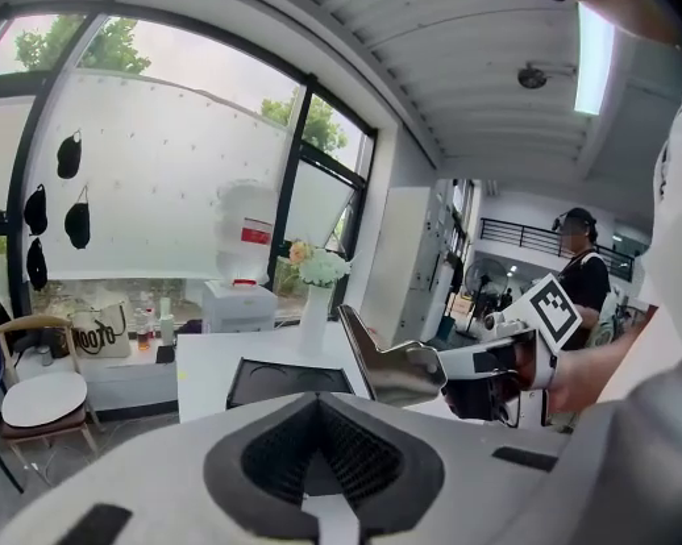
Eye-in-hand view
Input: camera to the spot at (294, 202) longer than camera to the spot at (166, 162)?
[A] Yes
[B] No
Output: A
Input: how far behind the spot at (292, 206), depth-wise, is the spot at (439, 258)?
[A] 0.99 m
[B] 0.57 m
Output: B
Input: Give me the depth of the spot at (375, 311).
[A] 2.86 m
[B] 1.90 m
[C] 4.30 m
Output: B
